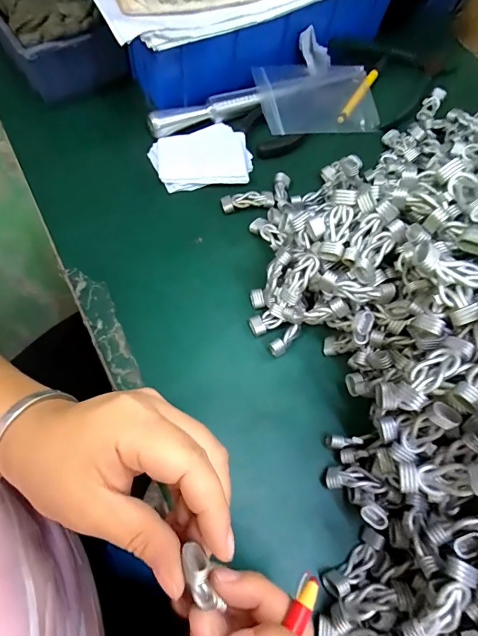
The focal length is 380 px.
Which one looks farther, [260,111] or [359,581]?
[260,111]

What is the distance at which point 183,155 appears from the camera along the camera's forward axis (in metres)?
0.345

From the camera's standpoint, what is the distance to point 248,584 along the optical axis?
18.1 centimetres

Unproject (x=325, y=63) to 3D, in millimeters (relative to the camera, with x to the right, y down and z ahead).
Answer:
(86, -256, 382)

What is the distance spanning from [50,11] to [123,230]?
0.615 ft

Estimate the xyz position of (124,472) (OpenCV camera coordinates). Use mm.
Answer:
(-51, 69, 170)

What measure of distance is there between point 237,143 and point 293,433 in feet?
0.842

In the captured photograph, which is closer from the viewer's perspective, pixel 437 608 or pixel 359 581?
pixel 437 608

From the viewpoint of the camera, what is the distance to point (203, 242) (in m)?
0.320

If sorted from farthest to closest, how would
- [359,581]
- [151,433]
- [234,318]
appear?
1. [234,318]
2. [359,581]
3. [151,433]

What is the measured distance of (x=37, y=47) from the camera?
0.319 meters

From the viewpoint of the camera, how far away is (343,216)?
0.798 ft

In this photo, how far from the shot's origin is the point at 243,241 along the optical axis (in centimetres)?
32.0

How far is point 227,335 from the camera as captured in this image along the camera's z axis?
0.290 metres

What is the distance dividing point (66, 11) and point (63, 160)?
0.384 feet

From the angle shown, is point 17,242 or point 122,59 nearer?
point 122,59

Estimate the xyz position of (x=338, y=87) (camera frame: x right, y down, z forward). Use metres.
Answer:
(0.103, -0.237, 0.391)

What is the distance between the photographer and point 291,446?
263 millimetres

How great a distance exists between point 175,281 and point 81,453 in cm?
17.2

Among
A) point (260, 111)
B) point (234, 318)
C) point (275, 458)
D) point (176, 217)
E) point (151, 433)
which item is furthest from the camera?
point (260, 111)

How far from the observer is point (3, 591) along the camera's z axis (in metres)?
0.191

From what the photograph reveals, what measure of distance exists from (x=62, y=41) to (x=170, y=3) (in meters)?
0.107

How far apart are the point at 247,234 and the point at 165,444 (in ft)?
0.677
